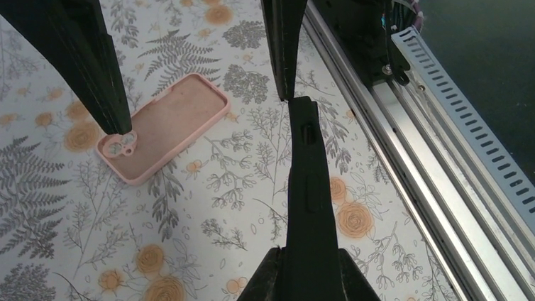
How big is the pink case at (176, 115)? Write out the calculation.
Actual size ≈ 15.3 cm
Endpoints: (112, 168), (213, 86)
Apparent size = √((213 - 112)² + (168 - 86)²) = 130 px
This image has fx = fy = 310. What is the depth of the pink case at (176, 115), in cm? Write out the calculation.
Depth = focal length · actual size / apparent size = 310 · 15.3 / 130 = 36.5 cm
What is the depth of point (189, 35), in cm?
43.8
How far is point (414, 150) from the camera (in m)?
0.37
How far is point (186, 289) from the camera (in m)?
0.29
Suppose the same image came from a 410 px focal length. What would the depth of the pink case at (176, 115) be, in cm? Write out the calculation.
Depth = focal length · actual size / apparent size = 410 · 15.3 / 130 = 48.3 cm
